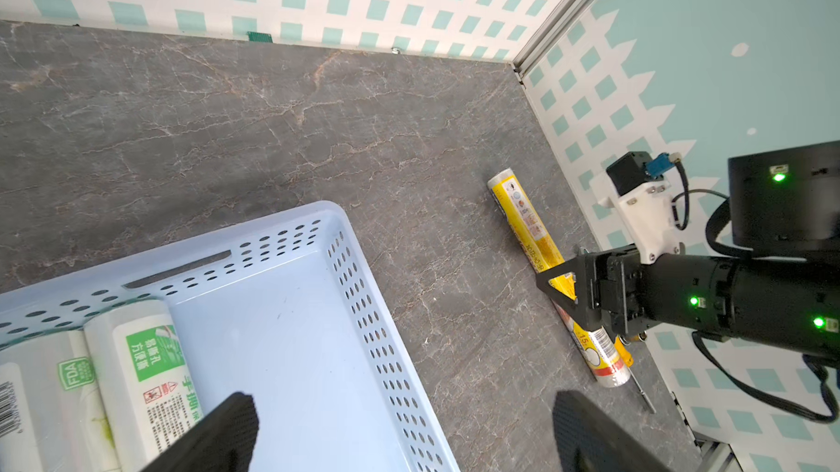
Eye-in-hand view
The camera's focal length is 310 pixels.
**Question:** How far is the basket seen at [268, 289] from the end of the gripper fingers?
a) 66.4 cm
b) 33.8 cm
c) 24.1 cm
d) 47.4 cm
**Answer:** c

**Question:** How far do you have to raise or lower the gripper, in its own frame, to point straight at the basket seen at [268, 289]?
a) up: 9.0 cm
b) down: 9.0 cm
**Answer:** b

